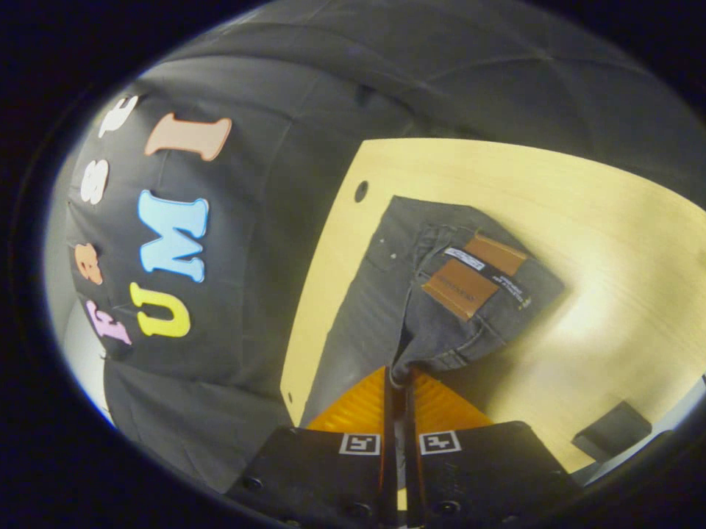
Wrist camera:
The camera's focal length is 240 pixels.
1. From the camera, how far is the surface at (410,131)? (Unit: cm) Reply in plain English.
Looking through the camera, the surface at (410,131) is about 73.3 centimeters away.
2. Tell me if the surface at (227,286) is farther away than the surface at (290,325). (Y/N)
N
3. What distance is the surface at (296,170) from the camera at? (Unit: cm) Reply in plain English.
The camera is separated from the surface at (296,170) by 78.3 centimeters.
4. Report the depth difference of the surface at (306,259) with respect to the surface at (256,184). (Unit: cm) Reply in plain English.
Seen from the camera, the surface at (306,259) lies further off than the surface at (256,184) by about 19.1 centimeters.
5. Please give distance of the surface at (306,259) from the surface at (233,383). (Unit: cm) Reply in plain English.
As the crow flies, the surface at (306,259) to the surface at (233,383) is 101.3 centimeters.
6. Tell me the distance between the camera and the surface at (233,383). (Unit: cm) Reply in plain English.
From the viewpoint of this photo, the surface at (233,383) is 113.6 centimeters away.
